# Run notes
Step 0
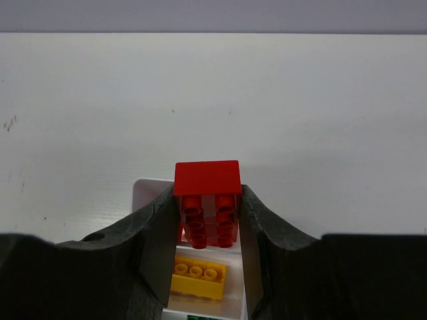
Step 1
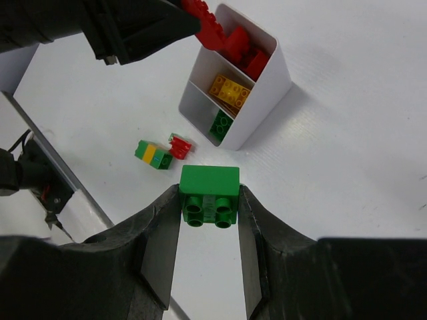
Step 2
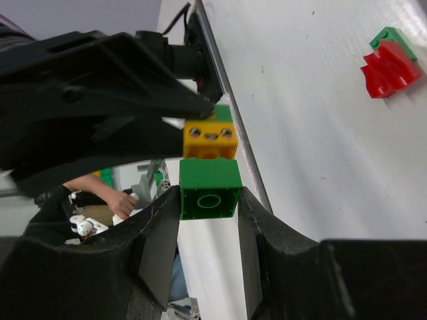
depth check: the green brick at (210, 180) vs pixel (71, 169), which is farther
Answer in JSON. {"result": "pixel (71, 169)"}
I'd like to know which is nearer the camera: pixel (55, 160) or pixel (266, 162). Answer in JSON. {"result": "pixel (55, 160)"}
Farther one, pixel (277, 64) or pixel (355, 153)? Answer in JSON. {"result": "pixel (277, 64)"}
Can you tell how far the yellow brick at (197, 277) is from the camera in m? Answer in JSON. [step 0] {"result_m": 0.264}
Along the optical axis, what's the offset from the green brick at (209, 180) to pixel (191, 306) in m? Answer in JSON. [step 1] {"result_m": 0.303}
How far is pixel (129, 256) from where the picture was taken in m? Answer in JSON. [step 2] {"result_m": 0.064}
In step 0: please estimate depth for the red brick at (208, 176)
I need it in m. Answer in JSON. {"result_m": 0.127}
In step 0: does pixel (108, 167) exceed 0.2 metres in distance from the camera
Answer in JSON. {"result": true}
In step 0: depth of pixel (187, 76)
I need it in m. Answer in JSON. {"result_m": 0.394}
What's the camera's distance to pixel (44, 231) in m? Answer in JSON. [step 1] {"result_m": 0.614}
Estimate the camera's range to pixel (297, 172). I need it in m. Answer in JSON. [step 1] {"result_m": 0.386}
